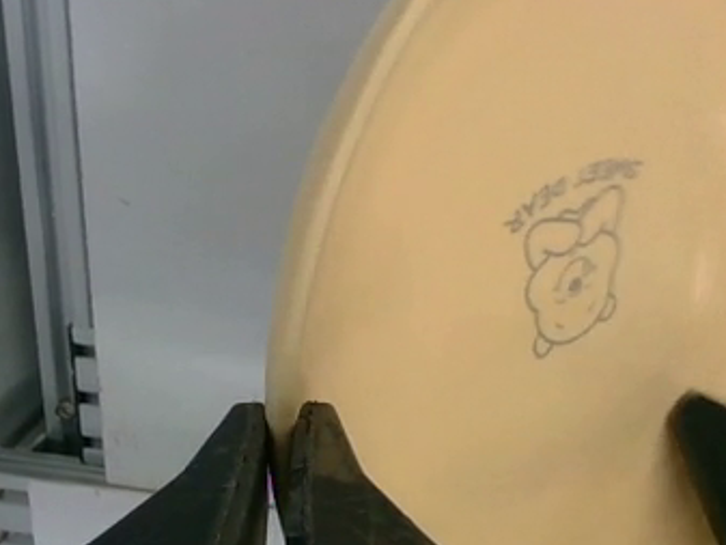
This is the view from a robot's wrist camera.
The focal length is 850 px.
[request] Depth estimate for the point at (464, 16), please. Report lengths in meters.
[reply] 0.164 m
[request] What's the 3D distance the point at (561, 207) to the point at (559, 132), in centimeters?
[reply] 1.8 cm
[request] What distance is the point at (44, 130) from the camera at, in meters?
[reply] 0.430 m
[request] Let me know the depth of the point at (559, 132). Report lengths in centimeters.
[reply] 19.0 cm
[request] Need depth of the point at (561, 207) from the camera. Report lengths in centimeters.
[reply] 19.8 cm
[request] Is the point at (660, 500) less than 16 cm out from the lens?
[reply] No
